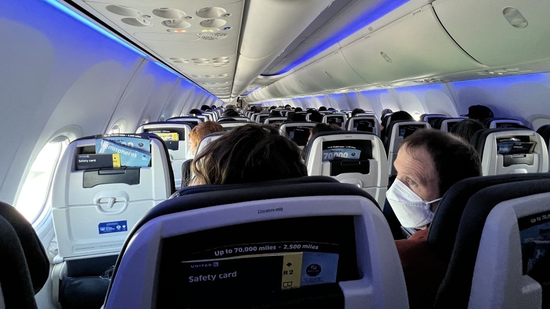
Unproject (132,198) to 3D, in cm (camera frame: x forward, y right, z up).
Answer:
(262, -117, -36)

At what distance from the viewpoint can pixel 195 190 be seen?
0.87 metres

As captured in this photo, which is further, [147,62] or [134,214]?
[147,62]

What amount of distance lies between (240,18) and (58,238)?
2790 millimetres

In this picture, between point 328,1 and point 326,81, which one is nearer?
point 328,1

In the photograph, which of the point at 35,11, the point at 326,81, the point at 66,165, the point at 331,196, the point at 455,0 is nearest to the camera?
the point at 331,196

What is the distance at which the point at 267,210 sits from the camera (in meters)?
0.75

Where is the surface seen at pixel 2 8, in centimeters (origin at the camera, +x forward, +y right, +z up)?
(260, -221, 118)

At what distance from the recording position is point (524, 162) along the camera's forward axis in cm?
349

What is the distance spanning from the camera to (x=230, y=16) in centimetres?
343

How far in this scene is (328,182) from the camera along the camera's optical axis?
97 centimetres

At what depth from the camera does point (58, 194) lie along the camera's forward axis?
7.88 ft

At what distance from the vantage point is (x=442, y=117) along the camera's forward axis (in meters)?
7.66

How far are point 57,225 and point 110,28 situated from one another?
2598mm

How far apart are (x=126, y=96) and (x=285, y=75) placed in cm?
1085

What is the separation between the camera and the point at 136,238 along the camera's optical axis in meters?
0.70

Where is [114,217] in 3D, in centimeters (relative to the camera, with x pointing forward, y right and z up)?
(263, -132, -52)

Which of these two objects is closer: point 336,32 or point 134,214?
point 134,214

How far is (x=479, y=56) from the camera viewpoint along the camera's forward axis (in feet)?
15.1

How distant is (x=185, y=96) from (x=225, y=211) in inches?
629

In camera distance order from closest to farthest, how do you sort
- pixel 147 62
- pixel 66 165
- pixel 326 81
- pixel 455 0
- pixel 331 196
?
pixel 331 196, pixel 66 165, pixel 455 0, pixel 147 62, pixel 326 81

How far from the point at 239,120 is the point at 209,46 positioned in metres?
2.64

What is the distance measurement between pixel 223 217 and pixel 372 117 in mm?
7686
